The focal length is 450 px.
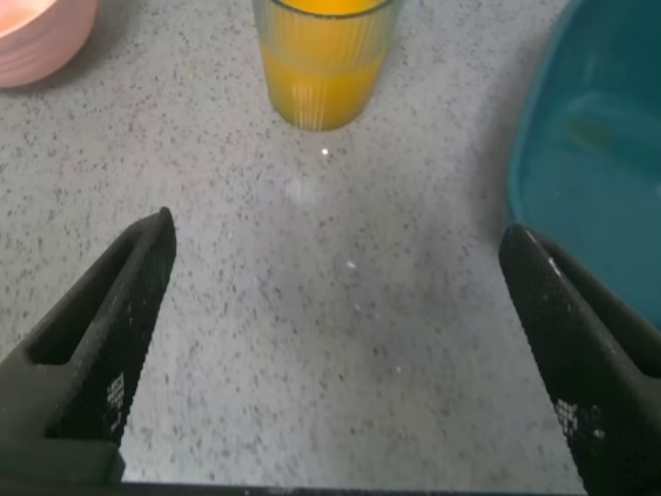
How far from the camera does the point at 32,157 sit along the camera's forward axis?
28.8 centimetres

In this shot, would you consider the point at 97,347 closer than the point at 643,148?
Yes

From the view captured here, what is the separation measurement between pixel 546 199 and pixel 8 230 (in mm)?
352

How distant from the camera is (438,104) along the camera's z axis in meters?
0.326

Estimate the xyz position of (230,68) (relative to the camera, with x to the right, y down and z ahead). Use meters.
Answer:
(-0.073, -0.131, 0.322)

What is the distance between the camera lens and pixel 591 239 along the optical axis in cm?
30.2

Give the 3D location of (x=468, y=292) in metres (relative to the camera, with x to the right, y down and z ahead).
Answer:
(0.086, 0.028, 0.284)

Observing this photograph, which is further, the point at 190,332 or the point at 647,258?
the point at 647,258

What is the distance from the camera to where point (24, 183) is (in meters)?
0.282

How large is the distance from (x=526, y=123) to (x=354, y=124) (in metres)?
0.121

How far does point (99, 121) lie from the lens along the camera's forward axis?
0.301m

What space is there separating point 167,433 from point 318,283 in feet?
0.403

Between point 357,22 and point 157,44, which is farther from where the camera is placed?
point 157,44

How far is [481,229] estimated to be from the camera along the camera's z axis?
0.298 m

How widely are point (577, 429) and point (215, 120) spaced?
0.924 ft

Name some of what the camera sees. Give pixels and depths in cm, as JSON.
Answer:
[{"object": "cup", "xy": [325, 62], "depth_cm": 23.9}]

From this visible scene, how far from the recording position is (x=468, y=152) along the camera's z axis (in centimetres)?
31.6

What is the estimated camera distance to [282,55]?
0.242m
